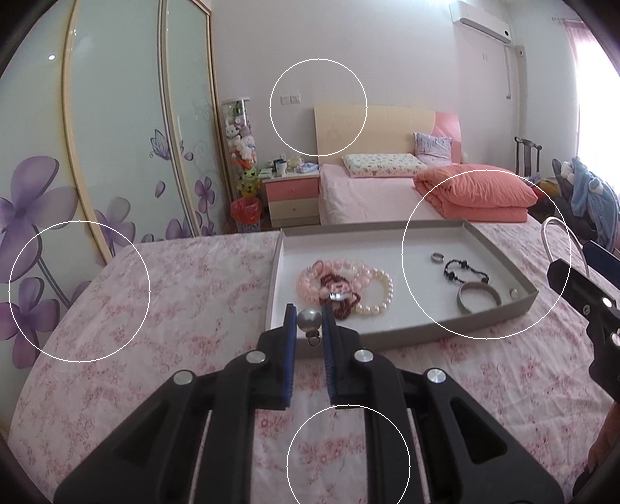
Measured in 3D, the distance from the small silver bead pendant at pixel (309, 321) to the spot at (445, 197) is 1.30 m.
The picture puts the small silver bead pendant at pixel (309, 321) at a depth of 0.12 m.
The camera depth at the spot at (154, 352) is 0.22 m.
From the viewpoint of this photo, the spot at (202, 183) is 1.64 m away.
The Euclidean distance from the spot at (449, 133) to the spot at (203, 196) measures 2.36 m.
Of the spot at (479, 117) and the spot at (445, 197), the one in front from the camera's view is the spot at (445, 197).
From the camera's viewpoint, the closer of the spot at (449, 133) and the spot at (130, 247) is the spot at (130, 247).
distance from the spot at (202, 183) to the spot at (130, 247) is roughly 1.36 m
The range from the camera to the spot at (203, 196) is 1.66 m.
